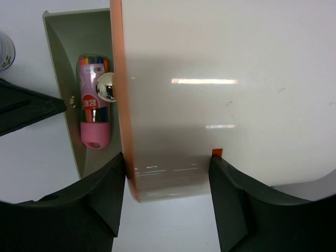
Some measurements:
nearest to cam (the drawer seen at (66, 57)|the spot at pixel (246, 37)):
The spot at pixel (246, 37).
straight-line distance the container seen at (220, 78) to the drawer seen at (66, 57):
24.1 cm.
distance camera to the container seen at (220, 78):
11.3 cm.
